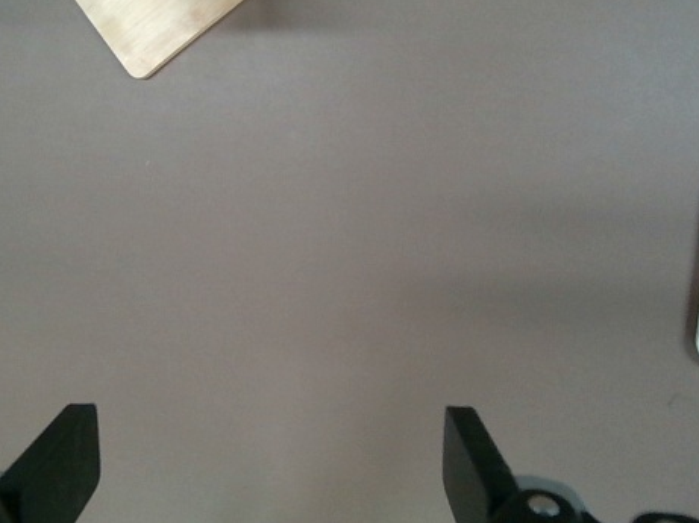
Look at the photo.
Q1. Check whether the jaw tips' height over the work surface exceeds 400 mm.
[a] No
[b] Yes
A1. [b] Yes

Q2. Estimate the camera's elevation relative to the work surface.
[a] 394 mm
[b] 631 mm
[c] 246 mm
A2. [b] 631 mm

